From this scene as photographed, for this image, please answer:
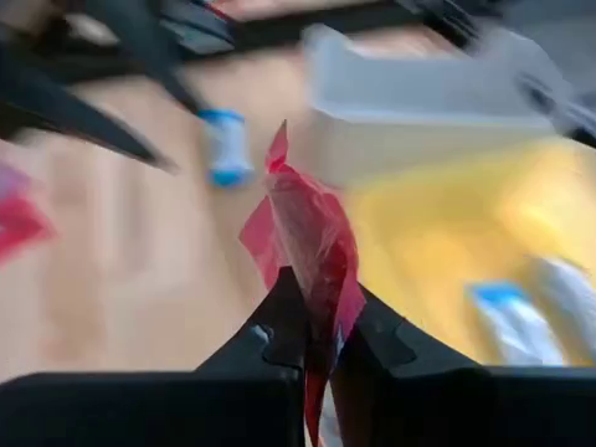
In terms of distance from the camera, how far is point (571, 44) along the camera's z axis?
2202 millimetres

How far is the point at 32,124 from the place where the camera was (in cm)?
15.4

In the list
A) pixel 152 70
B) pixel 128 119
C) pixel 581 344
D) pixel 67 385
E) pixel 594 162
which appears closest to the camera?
pixel 67 385

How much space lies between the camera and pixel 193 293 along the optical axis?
28.7cm

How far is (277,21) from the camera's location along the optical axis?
1.728 feet

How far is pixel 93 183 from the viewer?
0.357 m

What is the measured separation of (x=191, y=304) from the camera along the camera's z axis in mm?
281

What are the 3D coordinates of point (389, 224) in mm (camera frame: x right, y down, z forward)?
(66, 0, 299)

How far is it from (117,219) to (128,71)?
231 millimetres

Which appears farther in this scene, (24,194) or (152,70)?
(24,194)

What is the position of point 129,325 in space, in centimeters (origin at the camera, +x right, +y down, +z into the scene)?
(-11.4, 6.9, 27.0)

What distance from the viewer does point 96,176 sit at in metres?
0.362

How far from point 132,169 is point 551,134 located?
13.49 inches

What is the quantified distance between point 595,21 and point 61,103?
3.055 m

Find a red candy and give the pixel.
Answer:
(303, 248)

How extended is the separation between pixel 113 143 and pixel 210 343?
172 millimetres

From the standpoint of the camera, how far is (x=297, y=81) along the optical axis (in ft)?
1.524

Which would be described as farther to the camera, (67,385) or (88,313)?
(88,313)
